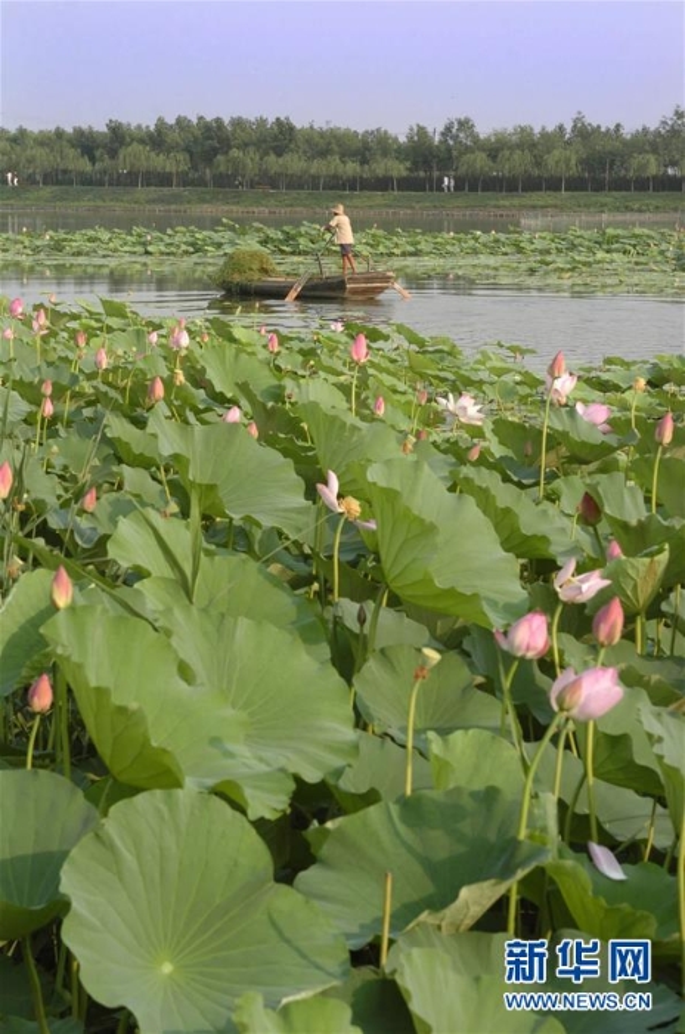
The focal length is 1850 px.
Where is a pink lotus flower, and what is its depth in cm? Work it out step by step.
Position in the image: (586, 693)
Edges: (549, 700), (622, 687)
Size in the image = √((622 − 549)² + (700 − 687)²) = 74 px
Physical size ≈ 13.5 cm
Depth = focal length × physical size / size in the image = 1850 × 13.5 / 74 = 337.5 cm
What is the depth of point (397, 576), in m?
4.407
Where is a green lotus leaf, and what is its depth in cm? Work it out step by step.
Position in the image: (189, 918)
Edges: (71, 853), (325, 985)
Size in the image = √((325 − 71)² + (985 − 853)²) = 286 px
Physical size ≈ 50.3 cm
Depth = focal length × physical size / size in the image = 1850 × 50.3 / 286 = 325.4 cm
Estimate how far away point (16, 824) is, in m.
3.436
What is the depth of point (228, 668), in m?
4.004
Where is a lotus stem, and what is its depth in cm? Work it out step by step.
Position in the image: (386, 918)
Edges: (383, 968), (389, 873)
Size in the image = √((389 − 383)² + (968 − 873)²) = 95 px
Physical size ≈ 16.6 cm
Depth = focal length × physical size / size in the image = 1850 × 16.6 / 95 = 323.3 cm
